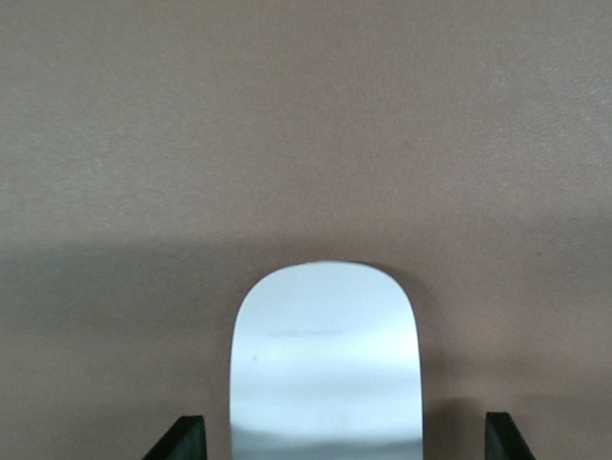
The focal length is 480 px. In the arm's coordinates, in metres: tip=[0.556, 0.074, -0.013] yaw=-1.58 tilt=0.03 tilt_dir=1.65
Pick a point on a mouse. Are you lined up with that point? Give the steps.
Mouse: at (327, 398)
Where the gripper would land: (347, 423)
Gap right in the picture ≈ -0.002 m
Gap up in the picture ≈ 0.020 m
Picture right, in the arm's axes = (cos(yaw), sin(yaw)) = (cos(-1.58), sin(-1.58)) = (-0.009, -1.000)
Picture up, in the arm's axes = (-sin(yaw), cos(yaw)) = (1.000, -0.009)
Move = gap right × picture right + gap up × picture up = -0.002 × (-0.009, -1.000) + 0.020 × (1.000, -0.009) = (0.020, 0.002) m
Target = tip + move = (0.556, 0.074) + (0.020, 0.002) = (0.576, 0.076) m
Length of the move = √(0.020² + 0.002²) = 0.02010 m
Lined up (within 0.02 m)? 0.02010 ≥ 0.02, so no
